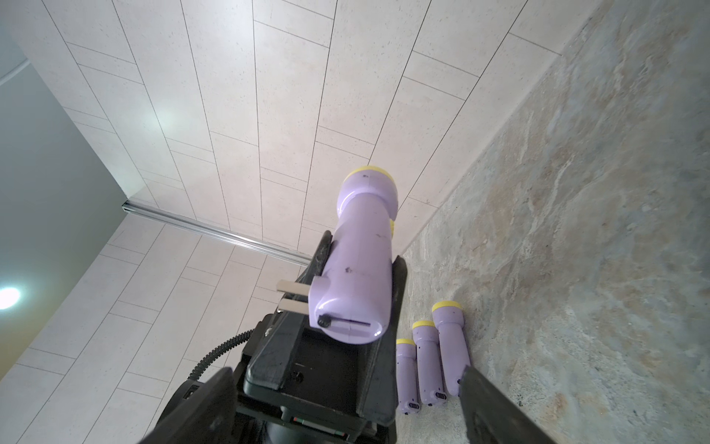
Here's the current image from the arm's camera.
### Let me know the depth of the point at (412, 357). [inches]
Maybe 19.6 in.

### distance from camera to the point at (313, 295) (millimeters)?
Its depth is about 114 mm.

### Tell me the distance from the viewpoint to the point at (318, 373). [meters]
Approximately 0.151 m.

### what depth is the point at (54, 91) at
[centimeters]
57.7 cm or so.

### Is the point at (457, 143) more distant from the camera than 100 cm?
No.

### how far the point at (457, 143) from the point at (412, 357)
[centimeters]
Roughly 40.7 cm in a straight line.

